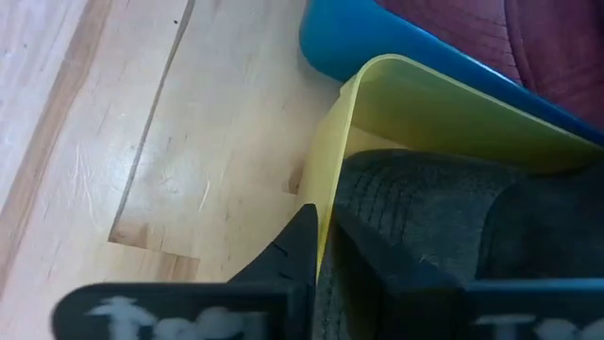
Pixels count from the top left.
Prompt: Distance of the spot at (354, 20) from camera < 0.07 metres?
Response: No

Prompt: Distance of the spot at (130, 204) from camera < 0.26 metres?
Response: Yes

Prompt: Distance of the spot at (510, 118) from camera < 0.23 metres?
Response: Yes

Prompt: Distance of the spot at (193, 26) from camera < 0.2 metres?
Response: Yes

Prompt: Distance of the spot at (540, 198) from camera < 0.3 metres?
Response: Yes

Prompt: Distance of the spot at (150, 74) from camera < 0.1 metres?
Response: No

